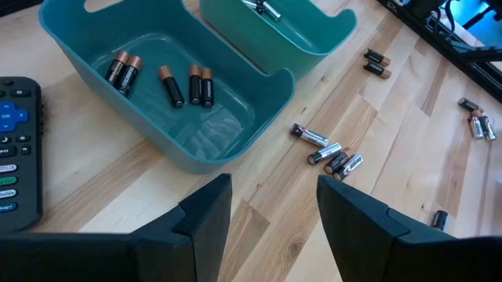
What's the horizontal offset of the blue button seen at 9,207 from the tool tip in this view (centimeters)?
left 19.0 centimeters
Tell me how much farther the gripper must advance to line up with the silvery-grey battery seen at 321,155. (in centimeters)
~19.4 centimeters
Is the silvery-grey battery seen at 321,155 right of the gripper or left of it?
right
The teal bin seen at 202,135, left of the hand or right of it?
left
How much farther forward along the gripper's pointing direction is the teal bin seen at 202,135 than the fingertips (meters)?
~0.171 meters
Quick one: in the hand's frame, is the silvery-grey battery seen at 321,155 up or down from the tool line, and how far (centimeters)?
down 6.6 centimeters
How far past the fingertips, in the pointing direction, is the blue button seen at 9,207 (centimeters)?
~6.2 centimeters
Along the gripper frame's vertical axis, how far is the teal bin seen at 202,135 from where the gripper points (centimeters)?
down 3.3 centimeters
